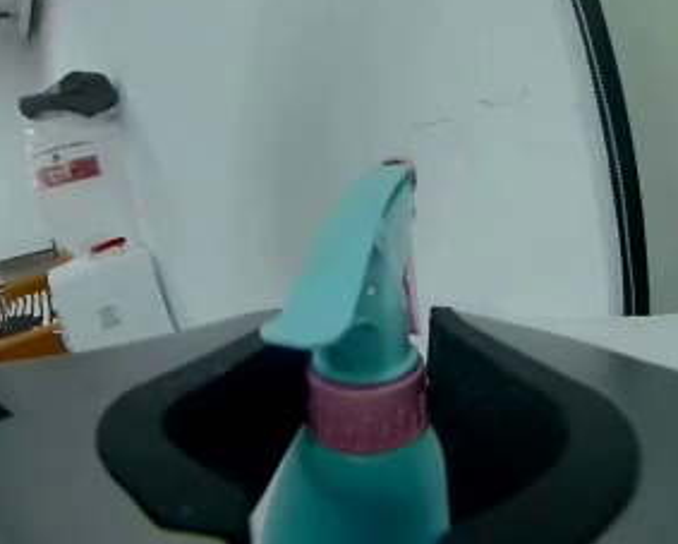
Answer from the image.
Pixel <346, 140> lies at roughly 15.0 inches from the camera.
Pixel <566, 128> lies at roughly 9.0 inches from the camera.
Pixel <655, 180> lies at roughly 12.1 inches from the camera.
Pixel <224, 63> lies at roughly 18.9 inches from the camera.
